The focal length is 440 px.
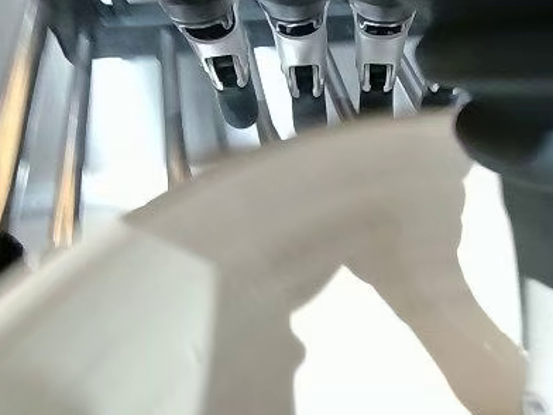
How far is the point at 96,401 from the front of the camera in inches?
4.03

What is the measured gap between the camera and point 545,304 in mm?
64

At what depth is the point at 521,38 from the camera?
4.8 centimetres

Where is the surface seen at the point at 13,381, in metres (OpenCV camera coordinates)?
(-0.054, 0.036, 0.095)

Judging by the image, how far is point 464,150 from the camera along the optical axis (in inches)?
2.67

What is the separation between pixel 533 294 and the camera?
65mm

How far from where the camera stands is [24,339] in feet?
0.320

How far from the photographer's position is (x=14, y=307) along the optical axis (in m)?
0.098

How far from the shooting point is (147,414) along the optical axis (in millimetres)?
105

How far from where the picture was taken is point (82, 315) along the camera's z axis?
104 millimetres

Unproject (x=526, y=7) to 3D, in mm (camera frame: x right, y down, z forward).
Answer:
(28, -22, 48)

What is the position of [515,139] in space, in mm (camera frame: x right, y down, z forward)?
(31, -9, 54)

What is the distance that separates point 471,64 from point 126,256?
8.9cm
